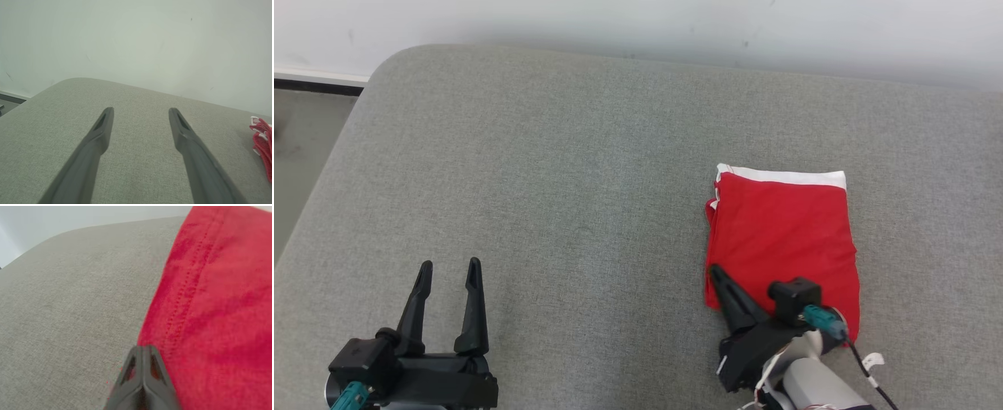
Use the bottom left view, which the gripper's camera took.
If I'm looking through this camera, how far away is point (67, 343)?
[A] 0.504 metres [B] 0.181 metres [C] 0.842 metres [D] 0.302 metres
B
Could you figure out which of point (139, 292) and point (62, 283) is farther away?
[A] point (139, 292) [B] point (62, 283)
B
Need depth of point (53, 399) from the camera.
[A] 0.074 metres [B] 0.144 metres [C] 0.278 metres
B
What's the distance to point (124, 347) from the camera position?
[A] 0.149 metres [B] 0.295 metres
A
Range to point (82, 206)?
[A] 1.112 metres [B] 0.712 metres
B
